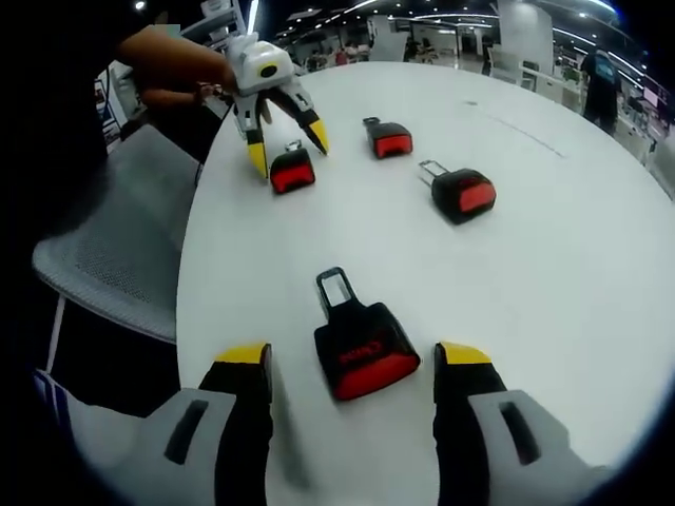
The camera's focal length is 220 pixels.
Point [254, 124] to point [342, 135], how far, in meters? Digits only. Answer: 0.146
For point [254, 124] and point [431, 100], whose distance to the camera is larger? Answer: point [431, 100]
Is the gap between the camera and point [220, 143] smaller than 1.3 metres? Answer: Yes
depth from camera for point [369, 309]
(in meters) Digits only. Answer: 0.122
whats closer to the camera point [205, 320] or point [342, 135] Answer: point [205, 320]
what depth is point [292, 202] at
(in meters) Digits only. Answer: 0.239
